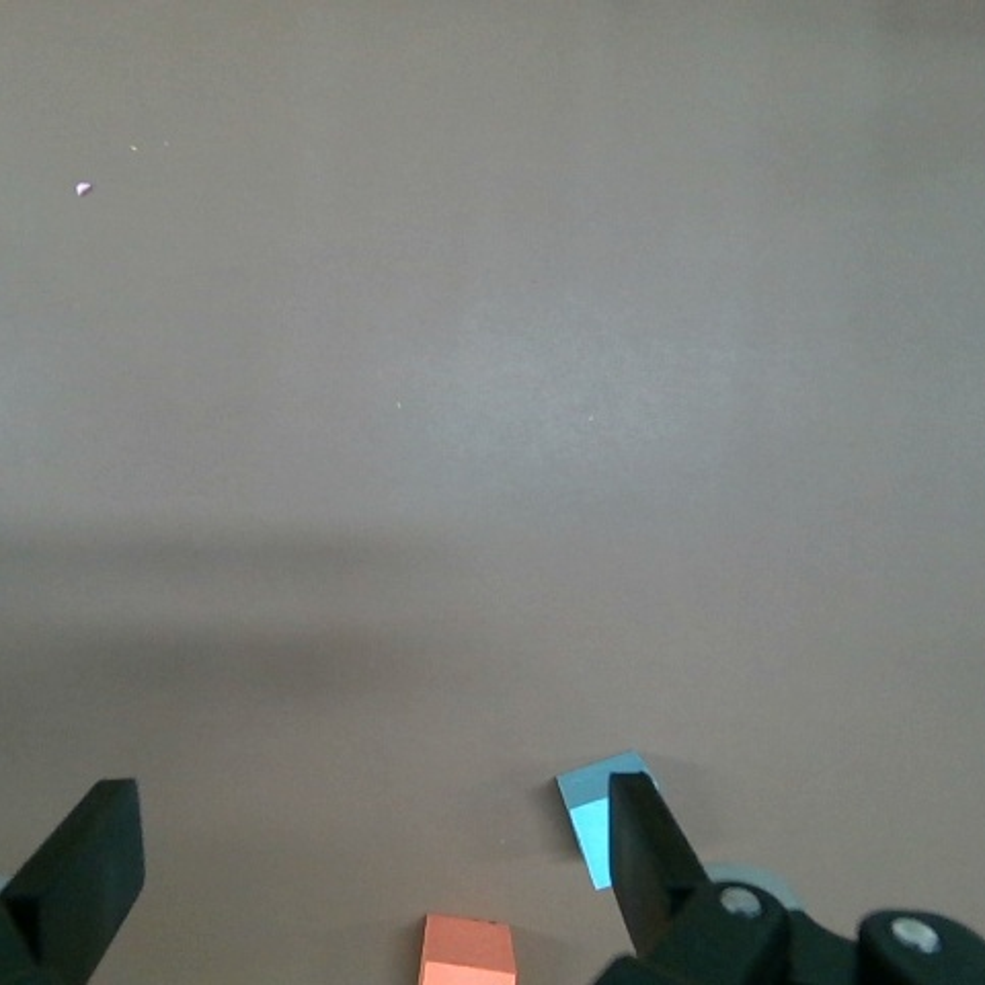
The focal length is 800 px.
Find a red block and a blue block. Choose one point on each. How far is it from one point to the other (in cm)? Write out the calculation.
Red block: pixel (468, 953), depth: about 54.7 cm
Blue block: pixel (581, 789), depth: about 55.5 cm
Gap across the image: about 13.7 cm
Depth gap = 55.5 - 54.7 = 0.8 cm
Distance = sqrt(gap across the image^2 + depth gap^2) = sqrt(13.7^2 + 0.8^2) = 13.7 cm
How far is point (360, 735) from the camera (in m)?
0.579
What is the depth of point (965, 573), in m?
0.571
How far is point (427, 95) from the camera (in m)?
0.556
